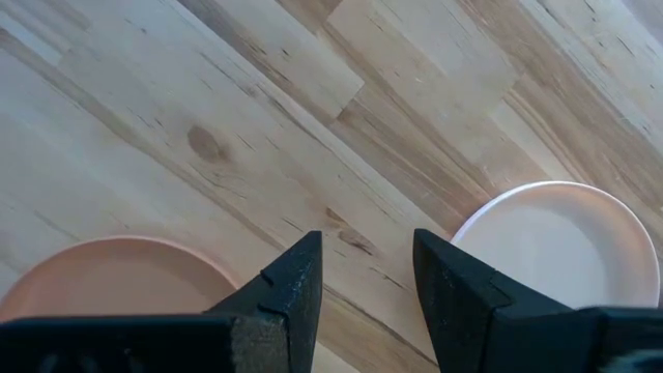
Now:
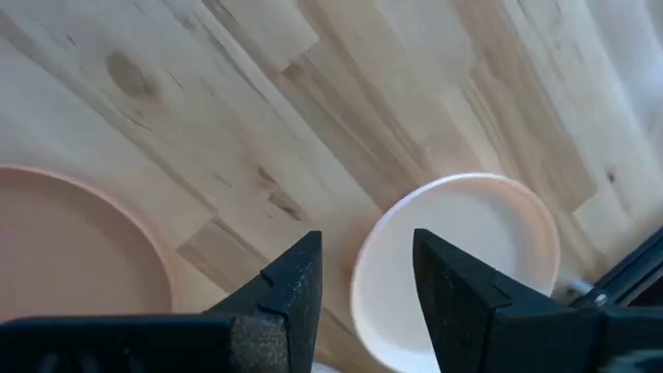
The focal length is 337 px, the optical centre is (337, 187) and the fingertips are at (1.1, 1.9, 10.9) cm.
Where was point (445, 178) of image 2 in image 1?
[510, 192]
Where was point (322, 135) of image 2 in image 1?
[380, 169]
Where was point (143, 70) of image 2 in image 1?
[217, 138]
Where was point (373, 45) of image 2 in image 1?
[414, 78]
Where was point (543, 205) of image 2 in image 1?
[623, 205]
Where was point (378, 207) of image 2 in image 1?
[446, 231]
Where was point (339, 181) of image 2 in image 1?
[403, 211]
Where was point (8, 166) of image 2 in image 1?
[109, 238]
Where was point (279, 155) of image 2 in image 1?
[343, 195]
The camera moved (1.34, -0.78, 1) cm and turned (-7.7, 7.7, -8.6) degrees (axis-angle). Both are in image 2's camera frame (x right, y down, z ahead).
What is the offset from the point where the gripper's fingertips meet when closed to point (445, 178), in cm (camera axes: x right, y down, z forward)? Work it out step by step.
Same point in image 1: (510, 192)
Lens distortion: small, but the shift is too small to rely on once the turn is undone
Depth ~ 25.6 cm
Right of the camera = (x - centre x) * depth / focal length = (445 - 337) * 25.6 / 337 = 8.2 cm
Down from the camera = (y - centre y) * depth / focal length = (178 - 187) * 25.6 / 337 = -0.7 cm
From the fingertips = (right, down, depth) - fingertips = (8.2, -0.7, 25.6) - (1.1, 1.9, 10.9) = (7.1, -2.6, 14.7) cm
Between the fingers? no
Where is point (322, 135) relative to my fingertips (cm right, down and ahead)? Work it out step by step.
Same point in image 1: (380, 169)
Lens distortion: small
Without the rotation = (380, 169) rotated by (7.7, -7.7, 8.6) degrees = (341, 127)
Parallax in x = 341 - 322 = 19 px
Pixels from centre = 341 - 337 = 4 px
Depth = (focal length * move right - pixels from centre * move ahead) / parallax = (337 * 1.34 - 4 * 1) / 19 = (451.58 - 4) / 19 = 447.58 / 19 = 23.6 cm
Right of the camera = (x - centre x) * depth / focal length = (322 - 337) * 23.6 / 337 = -1.1 cm
Down from the camera = (y - centre y) * depth / focal length = (135 - 187) * 23.6 / 337 = -3.6 cm
From the fingertips = (right, down, depth) - fingertips = (-1.1, -3.6, 23.6) - (1.1, 1.9, 10.9) = (-2.2, -5.5, 12.7) cm
Between the fingers? no
